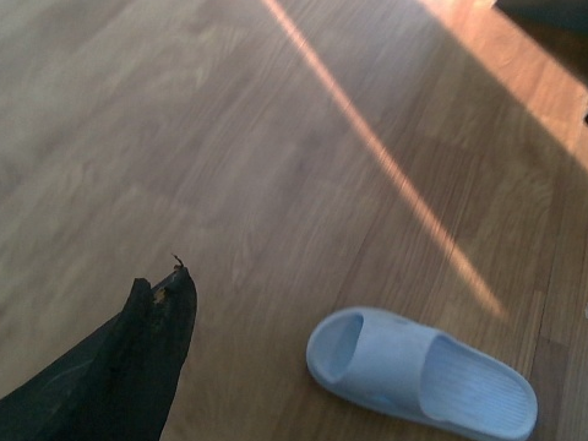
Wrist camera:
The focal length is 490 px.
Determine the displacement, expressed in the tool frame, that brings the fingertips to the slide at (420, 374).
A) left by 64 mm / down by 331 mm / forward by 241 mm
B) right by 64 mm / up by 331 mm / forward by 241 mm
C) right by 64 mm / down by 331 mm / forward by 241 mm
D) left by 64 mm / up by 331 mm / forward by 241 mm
C
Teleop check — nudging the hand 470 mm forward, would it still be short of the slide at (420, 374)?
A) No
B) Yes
A
